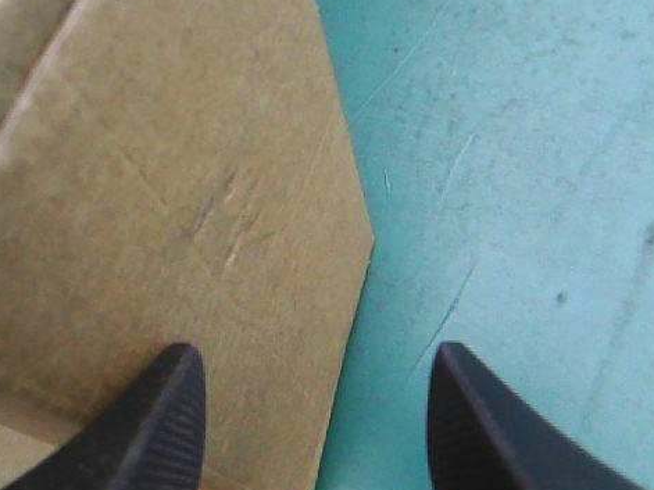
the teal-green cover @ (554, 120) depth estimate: 26 cm
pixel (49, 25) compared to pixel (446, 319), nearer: pixel (49, 25)
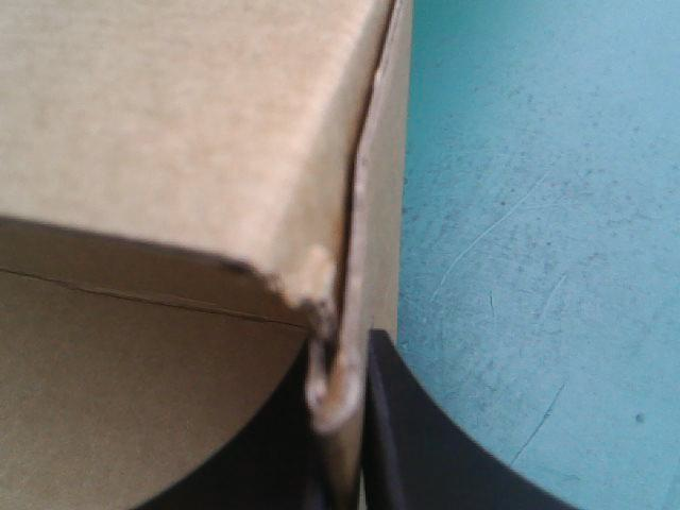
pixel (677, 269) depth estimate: 25 cm
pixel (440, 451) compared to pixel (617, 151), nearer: pixel (440, 451)
